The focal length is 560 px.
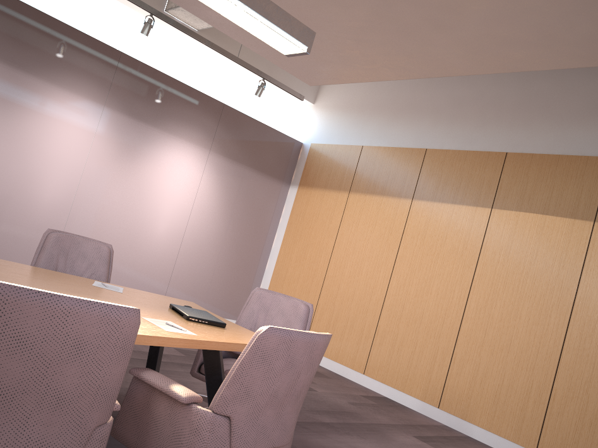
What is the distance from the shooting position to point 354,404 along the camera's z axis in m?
5.62

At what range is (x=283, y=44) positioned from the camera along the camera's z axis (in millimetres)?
3281

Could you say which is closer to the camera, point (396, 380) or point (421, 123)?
point (396, 380)

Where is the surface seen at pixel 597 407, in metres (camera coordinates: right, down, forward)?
(2.65, 1.63, 4.95)

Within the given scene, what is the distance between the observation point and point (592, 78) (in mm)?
5754

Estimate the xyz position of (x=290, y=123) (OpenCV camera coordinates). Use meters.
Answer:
(-0.13, -1.61, 9.00)

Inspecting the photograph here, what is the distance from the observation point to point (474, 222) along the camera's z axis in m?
6.28

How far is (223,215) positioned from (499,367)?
4.20 m

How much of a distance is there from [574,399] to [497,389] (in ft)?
2.45

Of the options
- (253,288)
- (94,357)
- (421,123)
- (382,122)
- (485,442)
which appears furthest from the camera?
(253,288)

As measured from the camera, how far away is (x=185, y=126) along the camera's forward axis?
24.3 feet

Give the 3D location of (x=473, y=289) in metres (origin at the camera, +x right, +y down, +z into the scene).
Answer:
(1.90, 0.71, 6.08)

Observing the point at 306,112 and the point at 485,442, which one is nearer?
the point at 485,442

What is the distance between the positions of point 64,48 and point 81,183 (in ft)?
5.01

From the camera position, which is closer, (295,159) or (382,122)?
(382,122)

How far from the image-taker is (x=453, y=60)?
4.47 meters

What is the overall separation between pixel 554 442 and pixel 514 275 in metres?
1.62

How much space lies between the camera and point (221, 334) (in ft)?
9.10

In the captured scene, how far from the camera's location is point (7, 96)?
5981mm

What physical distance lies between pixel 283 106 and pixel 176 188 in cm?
241

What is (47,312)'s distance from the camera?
1.37 metres

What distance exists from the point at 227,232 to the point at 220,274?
2.03ft

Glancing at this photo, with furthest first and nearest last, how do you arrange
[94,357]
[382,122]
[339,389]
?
[382,122], [339,389], [94,357]
